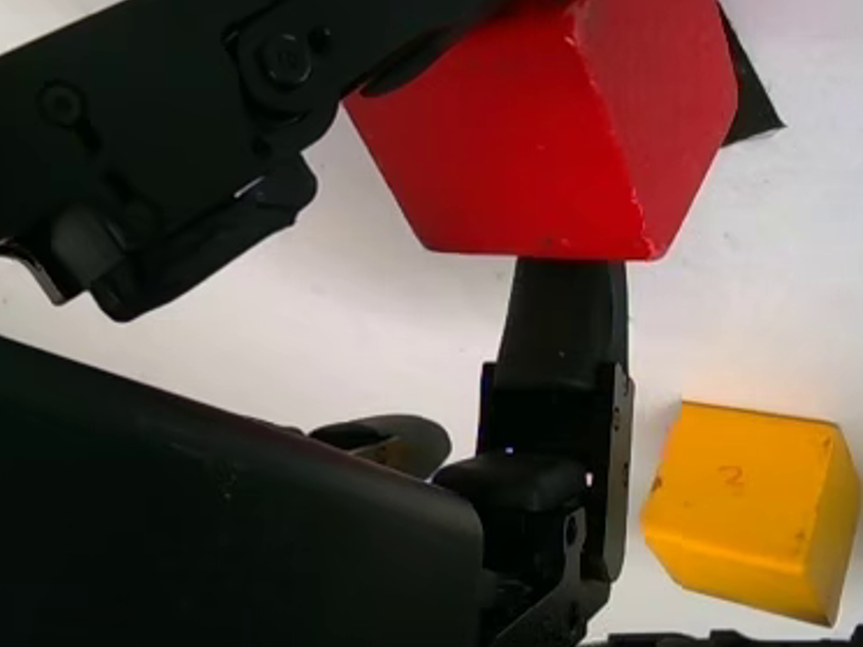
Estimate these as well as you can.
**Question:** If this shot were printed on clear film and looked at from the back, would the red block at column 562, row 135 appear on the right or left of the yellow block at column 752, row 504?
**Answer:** right

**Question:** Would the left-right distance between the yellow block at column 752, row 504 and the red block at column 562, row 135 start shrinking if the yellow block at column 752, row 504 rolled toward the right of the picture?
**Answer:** no

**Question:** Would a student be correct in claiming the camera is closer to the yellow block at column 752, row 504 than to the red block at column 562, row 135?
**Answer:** no

